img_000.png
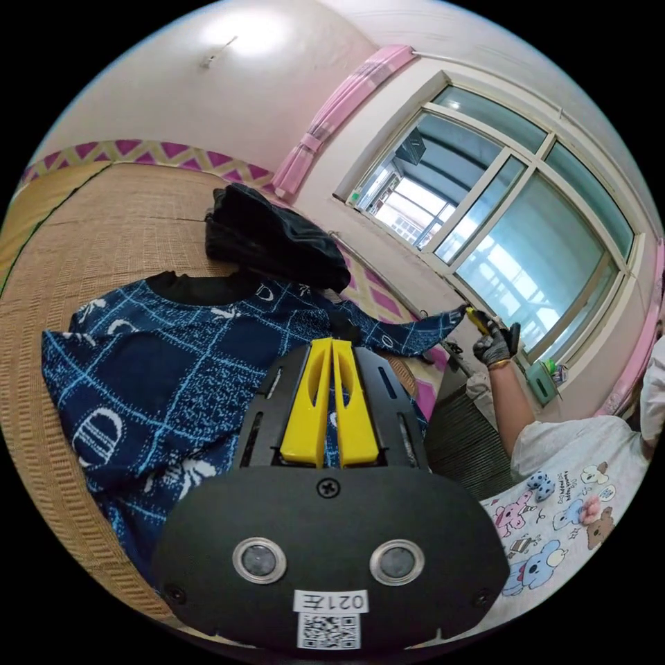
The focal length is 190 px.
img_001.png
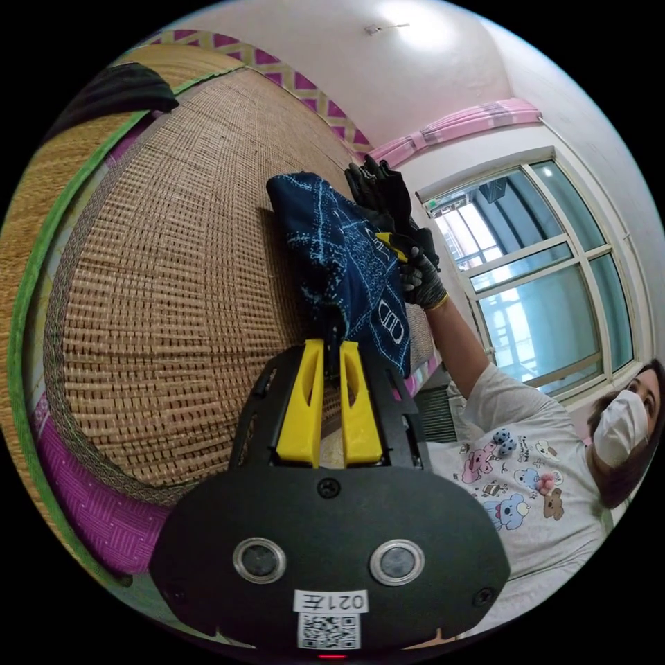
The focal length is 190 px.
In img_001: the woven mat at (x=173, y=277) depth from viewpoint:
10.6 cm
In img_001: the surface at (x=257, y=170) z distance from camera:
21.3 cm
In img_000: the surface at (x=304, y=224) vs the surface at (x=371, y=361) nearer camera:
the surface at (x=371, y=361)
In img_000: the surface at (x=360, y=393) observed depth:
8.5 cm
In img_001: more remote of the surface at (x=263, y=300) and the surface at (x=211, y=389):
the surface at (x=263, y=300)
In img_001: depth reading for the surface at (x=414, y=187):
136.1 cm
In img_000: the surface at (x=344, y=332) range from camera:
42.3 cm
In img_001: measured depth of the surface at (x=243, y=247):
16.8 cm
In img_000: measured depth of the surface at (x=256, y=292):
34.8 cm
